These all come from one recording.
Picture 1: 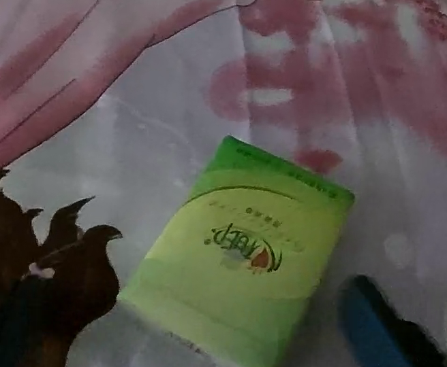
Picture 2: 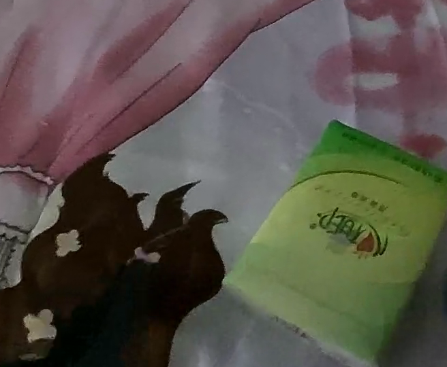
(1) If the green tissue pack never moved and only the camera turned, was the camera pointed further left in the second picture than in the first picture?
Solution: yes
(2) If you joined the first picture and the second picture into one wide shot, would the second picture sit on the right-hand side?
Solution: no
